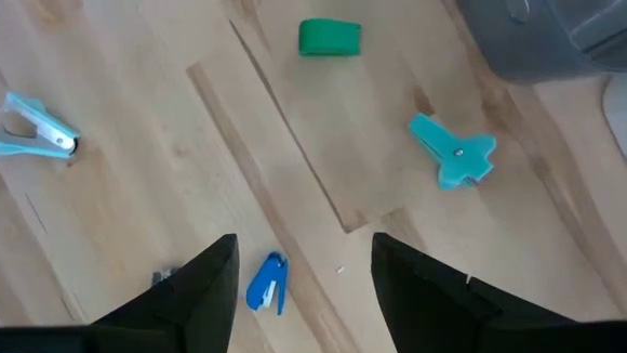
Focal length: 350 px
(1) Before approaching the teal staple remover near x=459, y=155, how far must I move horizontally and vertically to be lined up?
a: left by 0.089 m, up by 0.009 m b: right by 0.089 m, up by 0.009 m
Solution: b: right by 0.089 m, up by 0.009 m
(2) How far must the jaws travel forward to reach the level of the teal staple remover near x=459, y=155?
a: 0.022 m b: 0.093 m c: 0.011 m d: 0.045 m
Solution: b: 0.093 m
